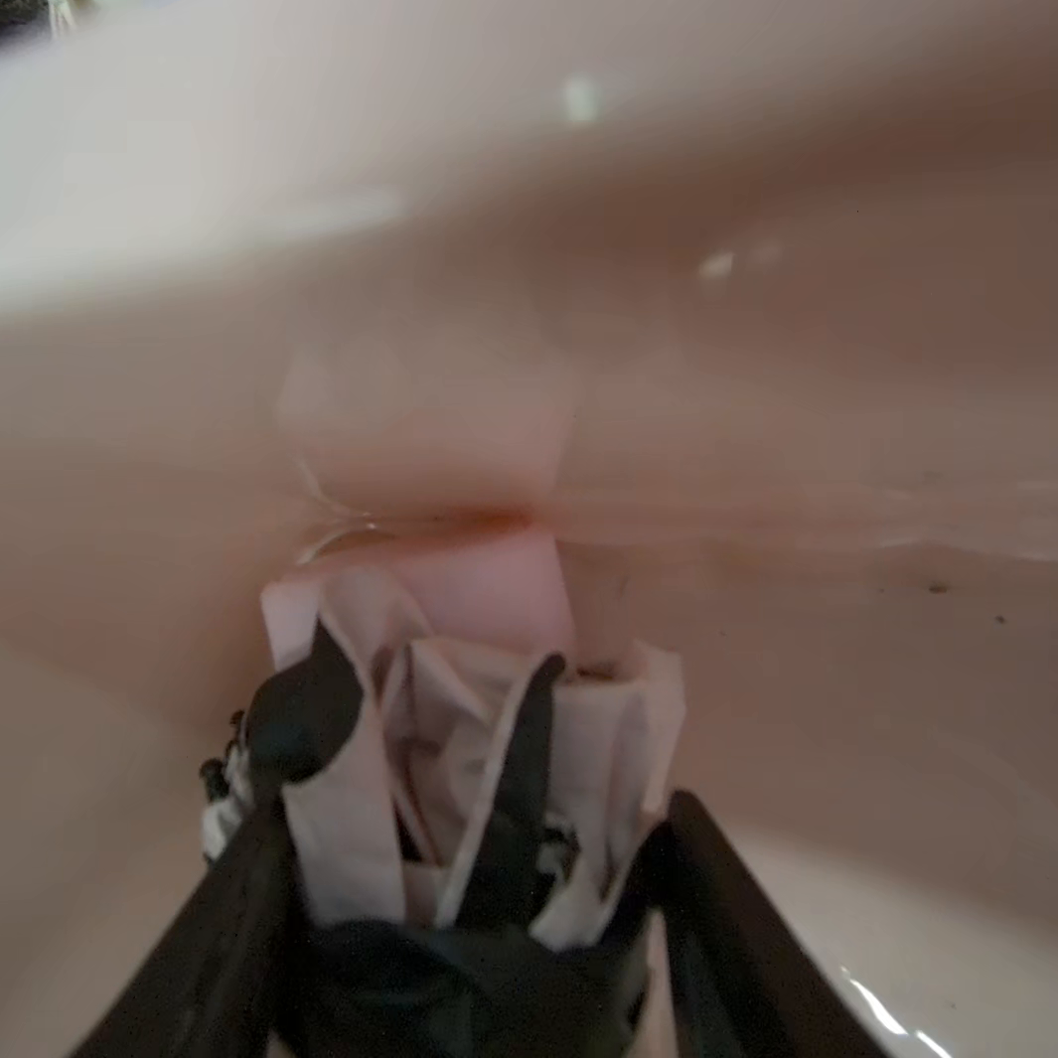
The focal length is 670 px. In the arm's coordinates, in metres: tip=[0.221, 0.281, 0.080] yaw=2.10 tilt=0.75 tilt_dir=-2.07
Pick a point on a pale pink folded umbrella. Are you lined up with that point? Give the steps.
Pale pink folded umbrella: pixel (473, 691)
Spot straight below the gripper: (473, 851)
Offset right in the image ≈ 0.005 m
Offset up in the image ≈ 0.022 m
Image right, in the arm's axes = (cos(yaw), sin(yaw)) = (cos(2.10), sin(2.10)) = (-0.505, 0.863)
Image up, in the arm's axes = (-sin(yaw), cos(yaw)) = (-0.863, -0.505)
Move = offset right × image right + offset up × image up = 0.005 × (-0.505, 0.863) + 0.022 × (-0.863, -0.505) = (-0.022, -0.007) m
New position = tip + move = (0.221, 0.281) + (-0.022, -0.007) = (0.199, 0.274) m
Distance to move = √((-0.022)² + (-0.007)²) = 0.023 m
Lined up (within 0.02 m)? 0.023 ≥ 0.02, so no
